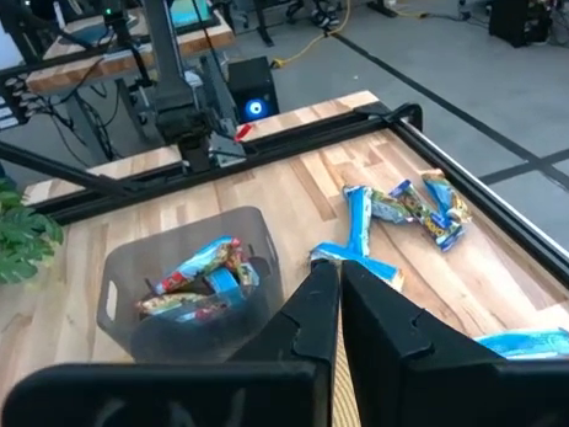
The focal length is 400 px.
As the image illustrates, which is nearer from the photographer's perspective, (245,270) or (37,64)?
(245,270)

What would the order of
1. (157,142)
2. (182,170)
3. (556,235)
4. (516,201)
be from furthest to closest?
(157,142), (516,201), (556,235), (182,170)

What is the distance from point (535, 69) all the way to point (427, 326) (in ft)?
10.88

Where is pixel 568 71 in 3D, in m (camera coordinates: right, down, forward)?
(1.934, -0.963, 2.587)

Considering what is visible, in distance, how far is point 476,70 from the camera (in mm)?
2846

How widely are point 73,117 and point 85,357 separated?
4.621 feet

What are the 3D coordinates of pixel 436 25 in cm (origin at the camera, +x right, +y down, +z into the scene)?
(149.1, -183.8, 379.9)

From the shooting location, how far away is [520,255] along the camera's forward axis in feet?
1.56

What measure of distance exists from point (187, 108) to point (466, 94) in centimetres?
246.7

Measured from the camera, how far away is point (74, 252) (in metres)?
0.65

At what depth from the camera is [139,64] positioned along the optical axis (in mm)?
1507

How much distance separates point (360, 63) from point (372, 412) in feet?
11.80

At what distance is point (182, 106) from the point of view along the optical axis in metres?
0.66

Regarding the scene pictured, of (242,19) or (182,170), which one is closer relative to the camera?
(182,170)

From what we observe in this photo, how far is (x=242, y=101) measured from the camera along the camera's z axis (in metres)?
2.06

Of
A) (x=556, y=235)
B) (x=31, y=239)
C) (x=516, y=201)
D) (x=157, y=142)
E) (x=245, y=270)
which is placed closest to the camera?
(x=245, y=270)

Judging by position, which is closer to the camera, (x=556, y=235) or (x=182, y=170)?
(x=182, y=170)

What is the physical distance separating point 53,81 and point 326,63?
2.49m

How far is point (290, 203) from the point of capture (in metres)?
0.64

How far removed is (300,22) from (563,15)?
8.805 feet

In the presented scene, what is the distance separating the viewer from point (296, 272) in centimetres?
52.6

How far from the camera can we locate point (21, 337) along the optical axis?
1.738ft

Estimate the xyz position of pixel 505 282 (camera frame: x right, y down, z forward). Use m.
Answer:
(0.258, 0.080, 0.450)
